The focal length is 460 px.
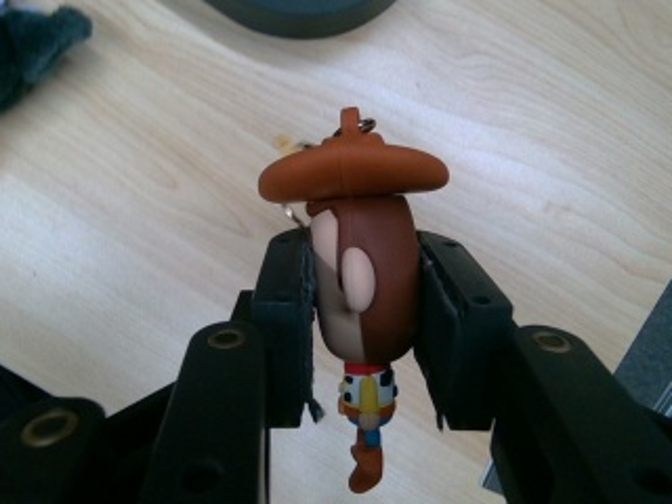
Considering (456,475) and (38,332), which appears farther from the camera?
(456,475)

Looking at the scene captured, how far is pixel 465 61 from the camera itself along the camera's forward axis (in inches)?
10.40

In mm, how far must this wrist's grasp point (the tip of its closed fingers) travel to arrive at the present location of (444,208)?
165

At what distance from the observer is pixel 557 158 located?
27.1 centimetres

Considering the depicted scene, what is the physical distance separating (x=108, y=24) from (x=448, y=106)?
19.5 cm

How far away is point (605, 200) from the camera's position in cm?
27.4

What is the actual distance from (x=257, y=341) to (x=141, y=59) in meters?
0.23

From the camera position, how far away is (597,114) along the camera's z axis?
272 millimetres

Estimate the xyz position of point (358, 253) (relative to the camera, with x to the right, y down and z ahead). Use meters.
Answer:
(0.004, 0.000, 0.090)

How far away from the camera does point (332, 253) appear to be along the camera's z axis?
9.3 centimetres

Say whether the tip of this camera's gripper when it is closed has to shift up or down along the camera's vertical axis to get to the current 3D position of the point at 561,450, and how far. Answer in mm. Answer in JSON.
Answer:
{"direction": "down", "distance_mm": 17}

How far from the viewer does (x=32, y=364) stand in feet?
0.81

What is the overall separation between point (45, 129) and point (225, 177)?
0.10 m

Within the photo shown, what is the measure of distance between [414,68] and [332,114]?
0.05m

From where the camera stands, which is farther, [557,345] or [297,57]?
[297,57]

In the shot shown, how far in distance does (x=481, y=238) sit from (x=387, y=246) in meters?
0.19

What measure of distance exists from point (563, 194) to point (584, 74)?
72mm

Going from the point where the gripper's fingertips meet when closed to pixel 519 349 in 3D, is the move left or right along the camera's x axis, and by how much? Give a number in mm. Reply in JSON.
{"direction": "right", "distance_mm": 22}

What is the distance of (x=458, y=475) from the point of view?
270 mm

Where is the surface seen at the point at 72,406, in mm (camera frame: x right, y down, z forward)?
(-35, 21, 60)

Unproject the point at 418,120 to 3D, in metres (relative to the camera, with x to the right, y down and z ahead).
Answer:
(0.047, -0.075, 0.262)

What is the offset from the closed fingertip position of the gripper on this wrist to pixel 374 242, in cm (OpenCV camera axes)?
(0.2, -0.8, -2.1)

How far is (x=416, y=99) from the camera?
0.26m

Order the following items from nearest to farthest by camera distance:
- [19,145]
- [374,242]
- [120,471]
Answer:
[120,471], [374,242], [19,145]

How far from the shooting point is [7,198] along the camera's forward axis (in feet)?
0.80

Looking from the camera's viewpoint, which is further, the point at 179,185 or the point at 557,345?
the point at 179,185

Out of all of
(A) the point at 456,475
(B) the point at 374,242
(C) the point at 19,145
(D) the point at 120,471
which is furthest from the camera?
(A) the point at 456,475
